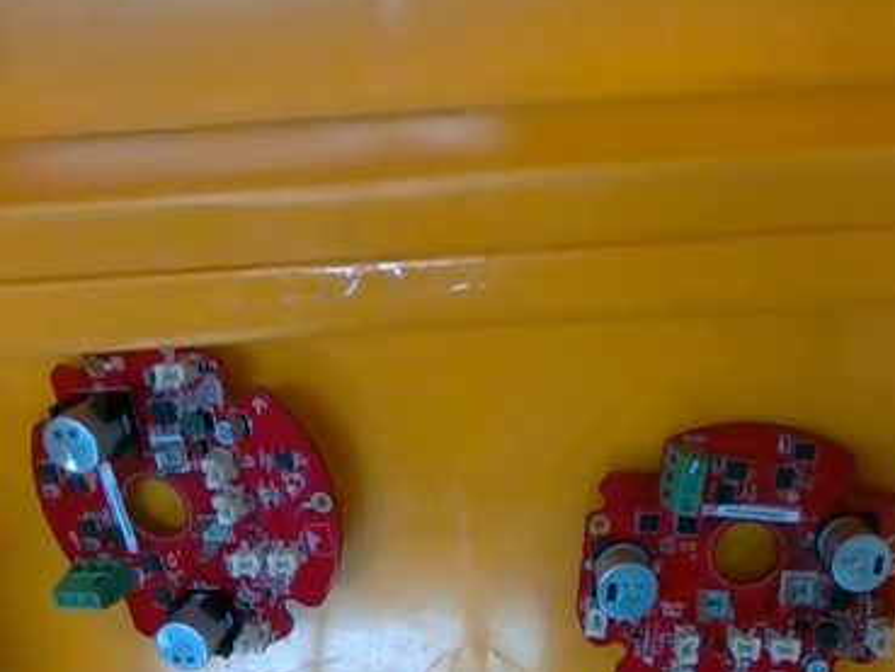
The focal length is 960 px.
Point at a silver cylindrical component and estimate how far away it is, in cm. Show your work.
Pixel: (619, 581)
Edges: (625, 544), (625, 619)
Span in pixels = 619 - 544 = 75 px
Real span: about 2.0 cm
Depth = focal length * real span / span in pixels = 960 * 2.0 / 75 = 25.6 cm
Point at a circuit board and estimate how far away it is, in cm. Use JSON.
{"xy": [825, 571], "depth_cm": 26.7}
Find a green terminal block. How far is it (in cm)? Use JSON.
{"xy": [83, 585], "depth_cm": 26.3}
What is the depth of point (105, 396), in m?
0.248
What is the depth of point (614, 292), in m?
0.181
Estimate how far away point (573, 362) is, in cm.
25.5
